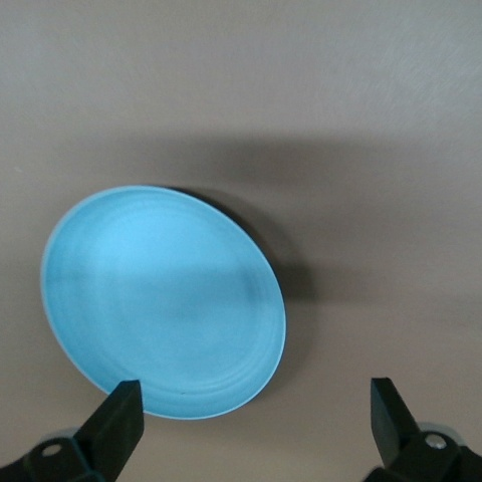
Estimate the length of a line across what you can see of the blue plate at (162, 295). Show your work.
Physical span ~ 20.6 cm
Opposite edges: (47, 243), (279, 359)
Span in pixels = sqrt((279 - 47)**2 + (359 - 243)**2) = 259 px
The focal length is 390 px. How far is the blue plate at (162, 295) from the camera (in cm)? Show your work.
Depth = focal length * physical span / span in pixels = 390 * 20.6 / 259 = 31.0 cm
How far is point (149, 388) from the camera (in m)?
0.34
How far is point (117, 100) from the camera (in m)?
0.28
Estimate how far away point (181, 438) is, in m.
0.37
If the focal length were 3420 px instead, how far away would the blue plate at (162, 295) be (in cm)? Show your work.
Depth = focal length * physical span / span in pixels = 3420 * 20.6 / 259 = 272.0 cm
